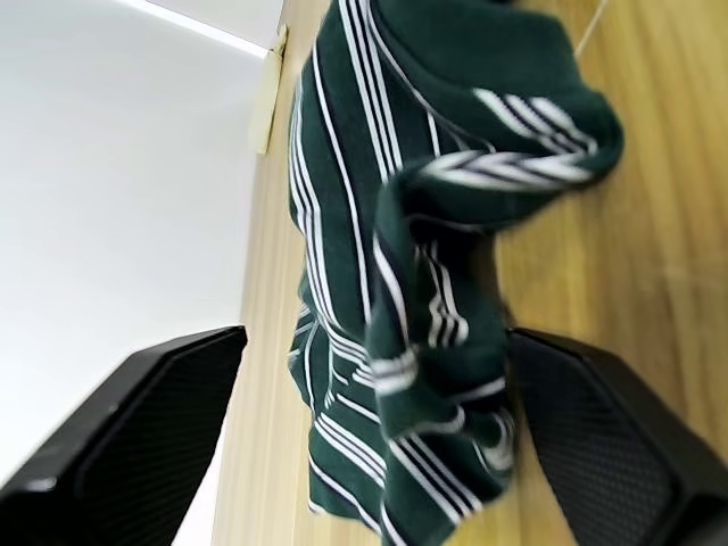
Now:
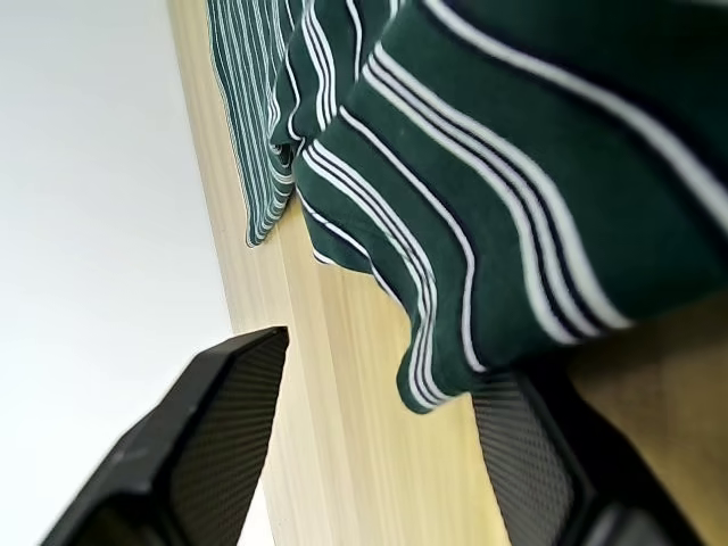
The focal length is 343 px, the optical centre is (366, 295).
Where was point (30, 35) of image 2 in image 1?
[157, 202]
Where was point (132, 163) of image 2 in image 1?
[203, 310]
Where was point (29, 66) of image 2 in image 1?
[148, 225]
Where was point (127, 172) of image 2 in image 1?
[197, 318]
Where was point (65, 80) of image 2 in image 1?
[174, 240]
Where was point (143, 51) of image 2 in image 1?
[242, 227]
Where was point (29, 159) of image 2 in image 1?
[119, 296]
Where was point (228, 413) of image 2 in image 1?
on the gripper
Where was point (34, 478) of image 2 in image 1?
out of view
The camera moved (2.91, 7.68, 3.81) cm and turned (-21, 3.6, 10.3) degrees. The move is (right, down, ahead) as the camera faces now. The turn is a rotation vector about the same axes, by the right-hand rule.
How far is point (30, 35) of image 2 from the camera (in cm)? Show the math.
Match in image 1: (157, 202)
Lens distortion: too large to triangulate
Depth by eye ~ 50.6 cm
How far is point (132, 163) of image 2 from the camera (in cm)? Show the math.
Match in image 1: (203, 310)
Lens distortion: small
Without the rotation = (203, 310) rotated by (21, -3.6, -10.3) degrees = (163, 213)
Parallax in y = 213 - 163 = 50 px
Pixels from centre = 213 - 295 = -82 px
Depth = (focal length * move down - pixels from centre * move ahead) / parallax = (343 * 7.68 - (-82) * 3.81) / 50 = (2634.24 - (-312.42)) / 50 = 2946.66 / 50 = 58.9 cm
